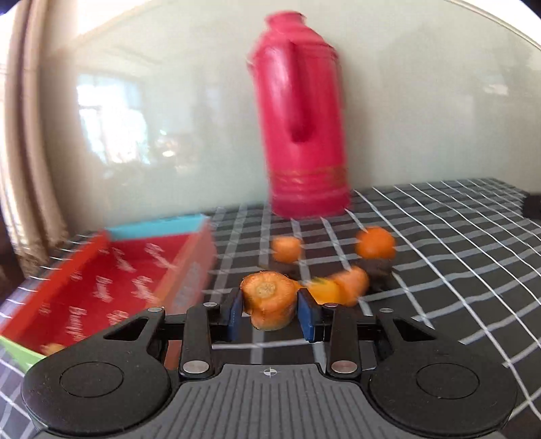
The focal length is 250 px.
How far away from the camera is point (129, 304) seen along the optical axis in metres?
0.241

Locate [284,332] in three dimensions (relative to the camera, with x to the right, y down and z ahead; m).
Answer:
(0.012, 0.080, 0.191)

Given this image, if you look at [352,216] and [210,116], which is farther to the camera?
[210,116]

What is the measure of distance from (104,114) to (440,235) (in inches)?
27.78

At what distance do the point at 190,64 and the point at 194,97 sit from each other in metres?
0.079

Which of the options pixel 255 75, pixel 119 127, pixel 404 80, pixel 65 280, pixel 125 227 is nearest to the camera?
pixel 65 280

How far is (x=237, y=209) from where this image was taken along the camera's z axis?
19.60 inches

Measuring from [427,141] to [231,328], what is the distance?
0.600 meters

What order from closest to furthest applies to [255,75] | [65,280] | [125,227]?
[65,280], [125,227], [255,75]

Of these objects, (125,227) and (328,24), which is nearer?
(125,227)

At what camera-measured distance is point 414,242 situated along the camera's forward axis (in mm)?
280

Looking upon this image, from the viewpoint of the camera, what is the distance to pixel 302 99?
1.035ft

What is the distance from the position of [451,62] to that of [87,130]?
3.034 feet

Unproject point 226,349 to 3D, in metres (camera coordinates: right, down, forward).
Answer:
(-0.034, 0.091, 0.181)

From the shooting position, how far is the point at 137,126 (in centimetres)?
47.6

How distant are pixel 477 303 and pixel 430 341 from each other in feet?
0.555

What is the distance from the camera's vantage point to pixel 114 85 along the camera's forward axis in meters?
0.434

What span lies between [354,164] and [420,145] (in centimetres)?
17.9

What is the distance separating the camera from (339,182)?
39.0cm

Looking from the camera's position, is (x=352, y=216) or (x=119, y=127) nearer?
(x=352, y=216)

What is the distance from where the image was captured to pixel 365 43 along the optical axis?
0.403 meters

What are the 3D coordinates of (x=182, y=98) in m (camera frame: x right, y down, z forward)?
(-0.185, -0.283, 0.457)

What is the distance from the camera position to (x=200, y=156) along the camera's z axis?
1.656ft
